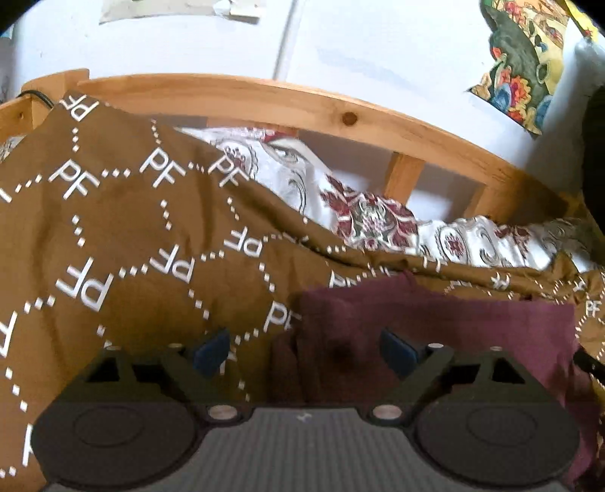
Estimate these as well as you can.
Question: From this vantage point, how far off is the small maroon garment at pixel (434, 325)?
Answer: It's 21.9cm away.

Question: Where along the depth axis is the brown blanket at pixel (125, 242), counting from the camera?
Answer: That's 15.4cm.

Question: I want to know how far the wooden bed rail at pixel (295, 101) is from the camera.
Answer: It's roughly 30.2cm from the lens.

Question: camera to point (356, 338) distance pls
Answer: It's 20.5cm away.

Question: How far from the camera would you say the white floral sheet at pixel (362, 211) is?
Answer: Close to 35.6cm.

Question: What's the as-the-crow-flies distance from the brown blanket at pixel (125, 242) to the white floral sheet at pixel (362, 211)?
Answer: approx 28.3cm

